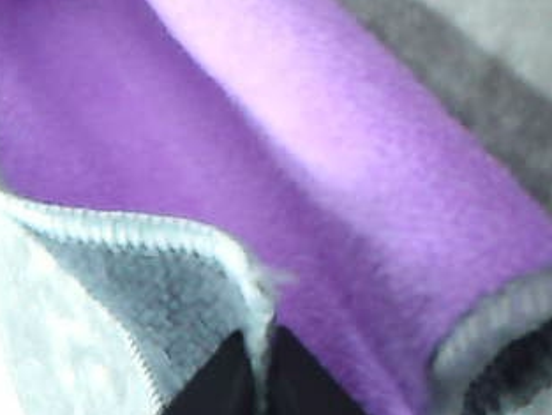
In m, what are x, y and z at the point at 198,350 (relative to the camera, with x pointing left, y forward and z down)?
(0.013, 0.138, 0.025)

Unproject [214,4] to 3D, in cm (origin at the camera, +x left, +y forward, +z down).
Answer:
(1.2, 15.9, -4.1)

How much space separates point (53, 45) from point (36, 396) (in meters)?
0.204

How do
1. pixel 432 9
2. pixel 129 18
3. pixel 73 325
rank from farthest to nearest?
pixel 73 325 → pixel 129 18 → pixel 432 9

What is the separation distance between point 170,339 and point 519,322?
61 mm

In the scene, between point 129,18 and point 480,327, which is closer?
point 480,327

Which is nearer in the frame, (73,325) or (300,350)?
(300,350)

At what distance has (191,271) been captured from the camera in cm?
12.6

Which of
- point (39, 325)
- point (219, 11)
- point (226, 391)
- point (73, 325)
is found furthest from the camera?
point (39, 325)

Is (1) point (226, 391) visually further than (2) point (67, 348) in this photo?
No

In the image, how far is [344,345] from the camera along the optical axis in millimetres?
126

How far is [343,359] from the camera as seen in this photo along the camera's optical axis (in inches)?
4.93

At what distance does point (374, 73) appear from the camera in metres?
0.135

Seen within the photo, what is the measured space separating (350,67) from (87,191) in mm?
59

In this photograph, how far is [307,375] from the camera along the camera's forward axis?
4.24 inches

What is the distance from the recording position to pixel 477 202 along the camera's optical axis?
11.9cm

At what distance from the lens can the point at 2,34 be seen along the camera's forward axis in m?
0.186

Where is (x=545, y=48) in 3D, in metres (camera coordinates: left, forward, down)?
(-0.038, 0.114, -0.023)

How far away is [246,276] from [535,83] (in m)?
0.050

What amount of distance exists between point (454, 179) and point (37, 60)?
106mm

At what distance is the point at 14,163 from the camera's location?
0.532 ft

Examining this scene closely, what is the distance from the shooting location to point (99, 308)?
0.271 metres

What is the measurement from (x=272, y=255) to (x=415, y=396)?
0.116 feet
